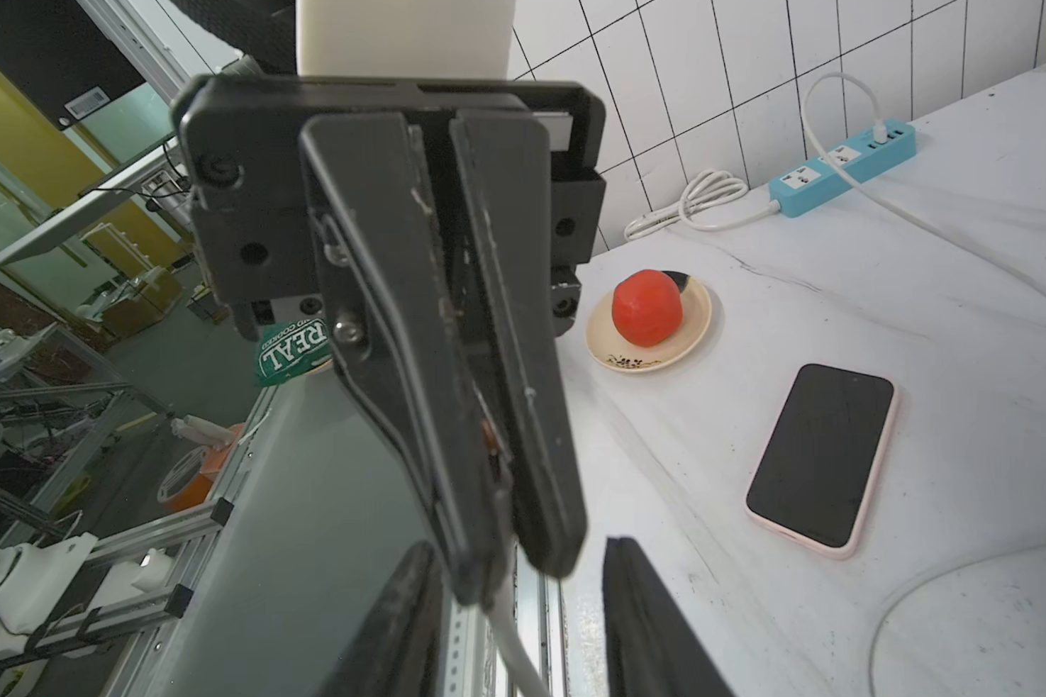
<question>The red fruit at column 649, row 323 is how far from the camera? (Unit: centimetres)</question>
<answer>About 53.8 centimetres</answer>
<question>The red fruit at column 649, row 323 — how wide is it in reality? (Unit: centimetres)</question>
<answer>About 8.1 centimetres</answer>
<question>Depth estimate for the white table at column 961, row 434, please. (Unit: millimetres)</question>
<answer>About 360 millimetres</answer>
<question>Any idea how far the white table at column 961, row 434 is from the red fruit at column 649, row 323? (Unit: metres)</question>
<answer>About 0.269 metres</answer>
